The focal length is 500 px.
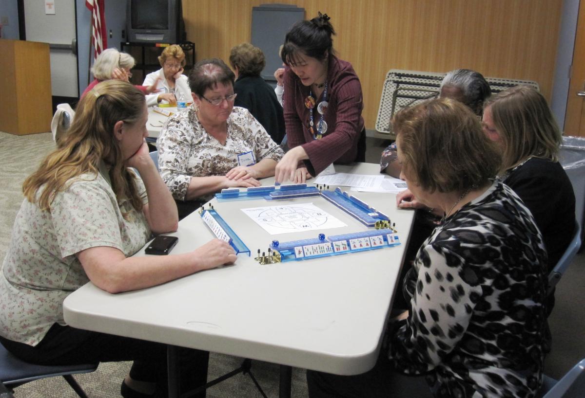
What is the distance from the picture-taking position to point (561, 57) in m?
5.67

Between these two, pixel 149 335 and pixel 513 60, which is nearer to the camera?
pixel 149 335

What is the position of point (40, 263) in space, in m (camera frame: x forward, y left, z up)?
(1.30, 0.65, -0.17)

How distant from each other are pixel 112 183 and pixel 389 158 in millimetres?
1394

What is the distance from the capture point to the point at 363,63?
678 centimetres

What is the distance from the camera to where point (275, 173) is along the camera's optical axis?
79.5 inches

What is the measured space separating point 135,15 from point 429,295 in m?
6.97

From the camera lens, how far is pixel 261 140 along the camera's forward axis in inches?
97.6

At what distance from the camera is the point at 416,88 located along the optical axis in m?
6.48

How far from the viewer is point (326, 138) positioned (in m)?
2.24

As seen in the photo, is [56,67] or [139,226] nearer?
[139,226]

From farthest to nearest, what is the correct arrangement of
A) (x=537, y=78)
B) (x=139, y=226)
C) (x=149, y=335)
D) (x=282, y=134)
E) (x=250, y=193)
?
(x=537, y=78), (x=282, y=134), (x=250, y=193), (x=139, y=226), (x=149, y=335)

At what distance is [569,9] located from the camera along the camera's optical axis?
536 cm

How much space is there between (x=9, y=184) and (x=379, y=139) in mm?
4541

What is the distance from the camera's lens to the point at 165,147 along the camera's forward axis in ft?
7.12

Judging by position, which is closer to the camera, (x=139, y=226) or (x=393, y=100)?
(x=139, y=226)

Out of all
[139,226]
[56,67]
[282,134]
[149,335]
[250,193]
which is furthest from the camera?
[56,67]

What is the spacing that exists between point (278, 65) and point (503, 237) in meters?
6.05

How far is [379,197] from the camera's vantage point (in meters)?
2.02

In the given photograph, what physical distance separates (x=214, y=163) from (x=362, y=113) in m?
5.03

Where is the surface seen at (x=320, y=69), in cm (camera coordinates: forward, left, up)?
(240, -13, 62)

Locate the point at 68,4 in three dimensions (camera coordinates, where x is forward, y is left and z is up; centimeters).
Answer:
(708, 317, 276)

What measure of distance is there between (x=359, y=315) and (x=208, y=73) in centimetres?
146
